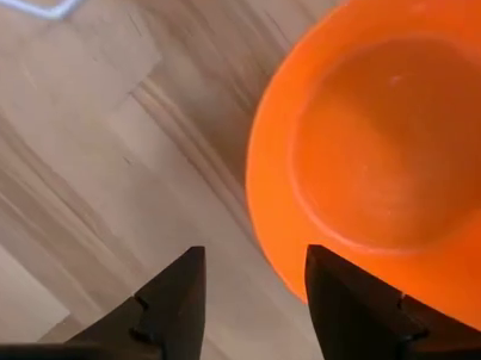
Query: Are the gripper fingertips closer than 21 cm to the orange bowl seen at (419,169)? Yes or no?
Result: yes
